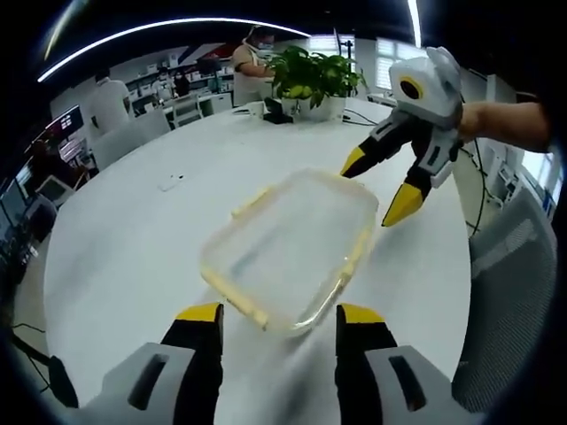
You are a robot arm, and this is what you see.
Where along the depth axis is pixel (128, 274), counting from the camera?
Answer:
7.7 in
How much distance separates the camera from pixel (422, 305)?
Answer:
6.1 in
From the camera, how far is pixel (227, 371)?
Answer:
4.9 in
